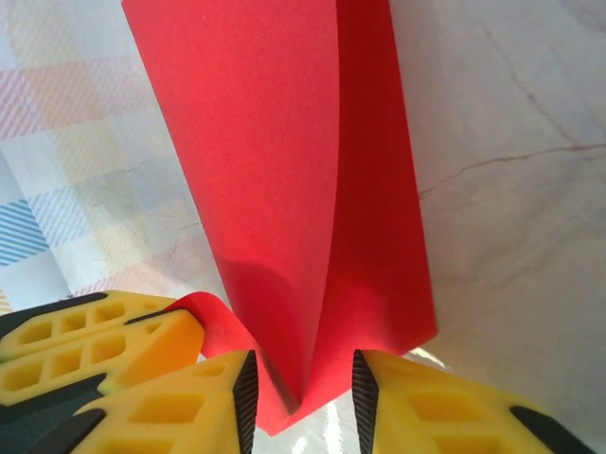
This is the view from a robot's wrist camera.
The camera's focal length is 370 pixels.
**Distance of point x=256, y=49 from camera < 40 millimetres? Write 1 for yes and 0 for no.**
0

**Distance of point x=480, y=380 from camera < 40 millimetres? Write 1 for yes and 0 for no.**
0

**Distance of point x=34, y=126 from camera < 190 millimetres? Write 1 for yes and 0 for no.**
0

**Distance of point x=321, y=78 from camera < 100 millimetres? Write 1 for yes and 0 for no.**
1

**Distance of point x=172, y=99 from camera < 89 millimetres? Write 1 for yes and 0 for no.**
0

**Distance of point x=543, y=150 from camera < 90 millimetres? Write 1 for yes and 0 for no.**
1

